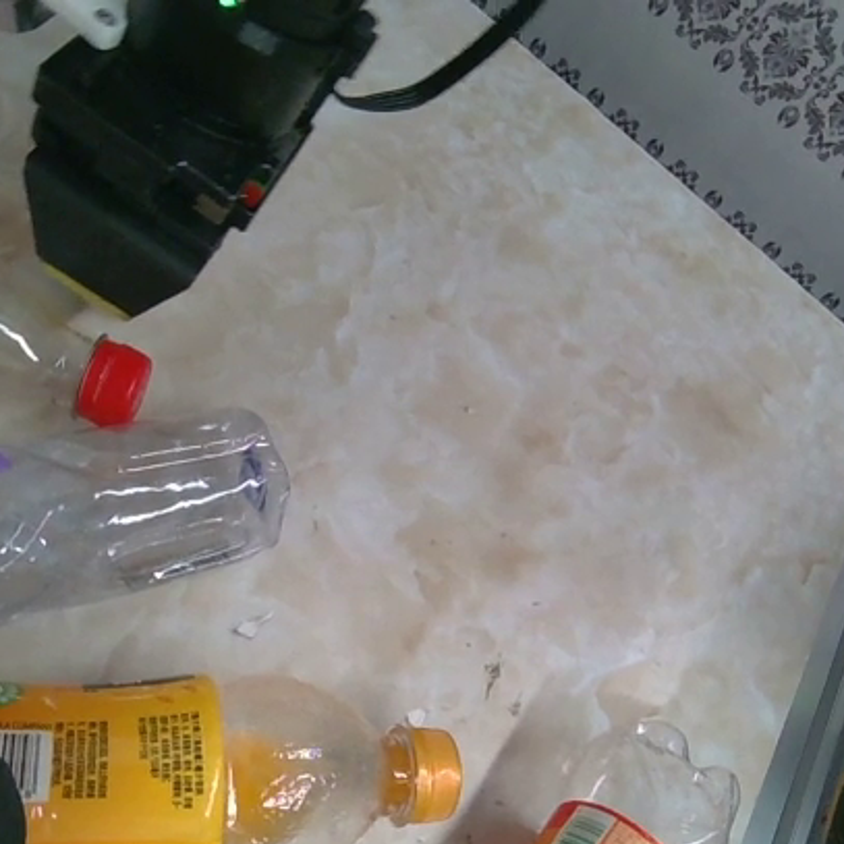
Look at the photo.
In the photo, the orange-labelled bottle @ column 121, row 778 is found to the left of the gripper.
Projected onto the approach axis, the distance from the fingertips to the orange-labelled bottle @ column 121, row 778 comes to nine centimetres.
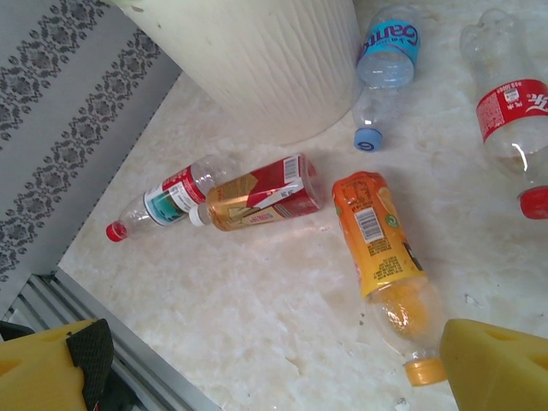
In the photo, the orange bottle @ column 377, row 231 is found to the right of the gripper.
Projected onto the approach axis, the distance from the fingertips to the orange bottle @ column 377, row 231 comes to twenty-one centimetres.
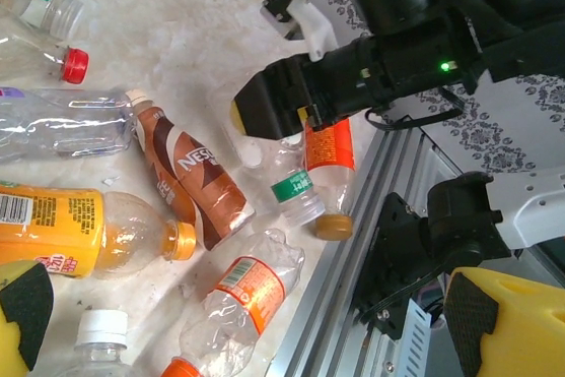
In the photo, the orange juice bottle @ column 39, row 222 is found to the left of the gripper.
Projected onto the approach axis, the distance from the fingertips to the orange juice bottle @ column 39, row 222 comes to thirteen centimetres.
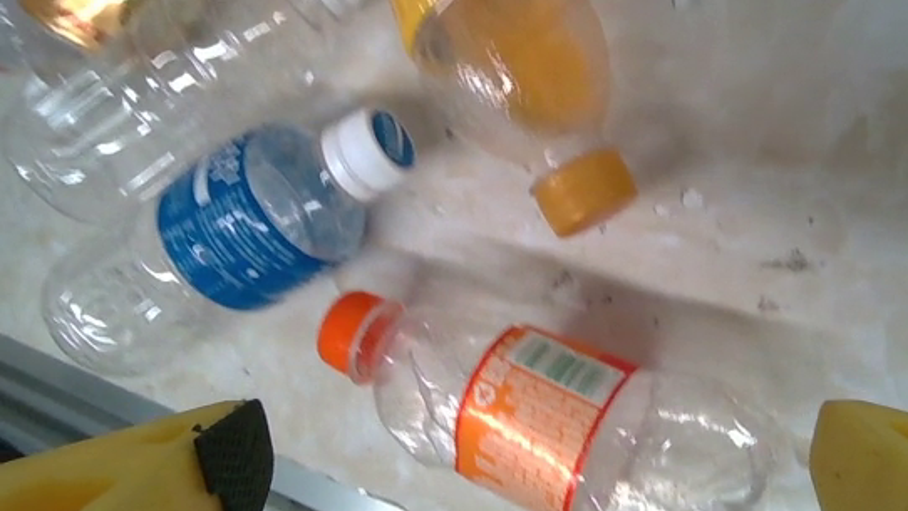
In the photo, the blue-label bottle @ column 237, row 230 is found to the left of the gripper.
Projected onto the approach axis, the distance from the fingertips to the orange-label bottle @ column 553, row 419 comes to seven centimetres.
